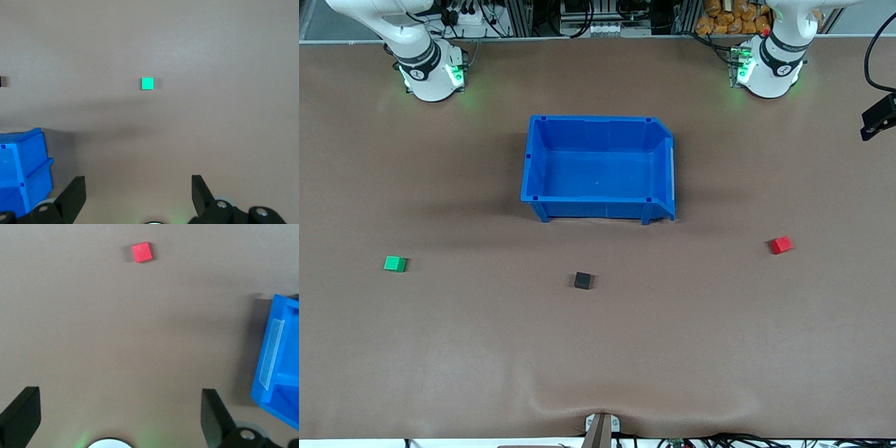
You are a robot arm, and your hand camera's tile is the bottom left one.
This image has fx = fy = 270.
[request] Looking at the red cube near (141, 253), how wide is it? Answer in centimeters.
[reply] The red cube near (141, 253): about 3.8 cm.
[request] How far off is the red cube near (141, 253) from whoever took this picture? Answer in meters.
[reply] Its depth is about 0.560 m.
